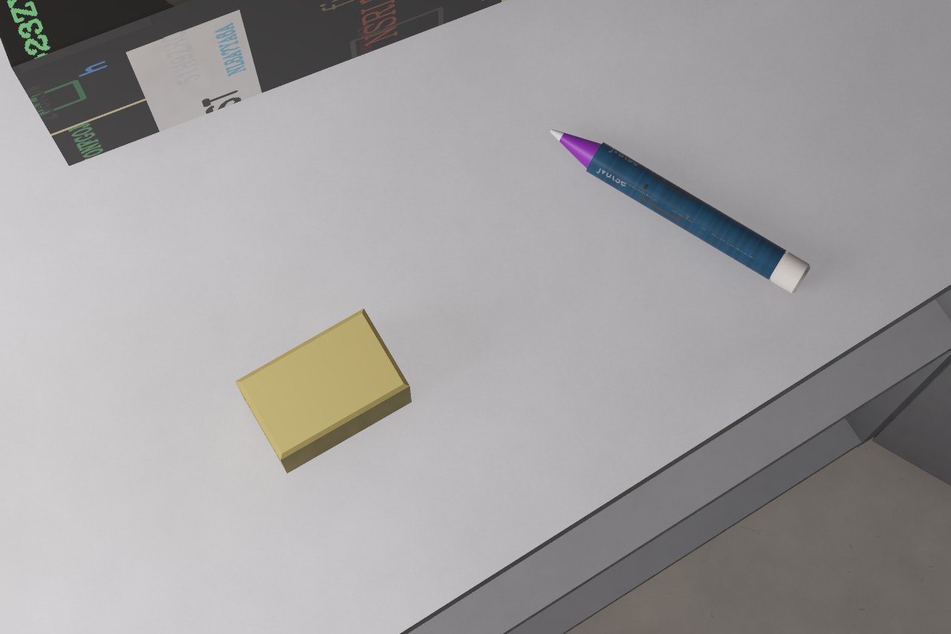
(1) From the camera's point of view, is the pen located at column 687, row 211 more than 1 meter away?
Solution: No.
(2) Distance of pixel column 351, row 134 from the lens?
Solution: The range from the camera to pixel column 351, row 134 is 0.761 meters.
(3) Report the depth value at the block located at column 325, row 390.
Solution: The block located at column 325, row 390 appears at a camera distance of 0.713 meters.
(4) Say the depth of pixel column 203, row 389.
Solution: The z-distance from the camera to pixel column 203, row 389 is 0.742 meters.
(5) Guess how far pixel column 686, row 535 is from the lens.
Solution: The camera sees pixel column 686, row 535 at a depth of 1.272 meters.
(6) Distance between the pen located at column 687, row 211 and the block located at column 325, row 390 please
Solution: The direct distance between the pen located at column 687, row 211 and the block located at column 325, row 390 works out to 0.128 meters.
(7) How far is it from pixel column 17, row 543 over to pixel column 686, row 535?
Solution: The direct distance between pixel column 17, row 543 and pixel column 686, row 535 works out to 0.599 meters.
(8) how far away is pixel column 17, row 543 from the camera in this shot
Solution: Pixel column 17, row 543 has a depth from the camera of 0.732 meters.
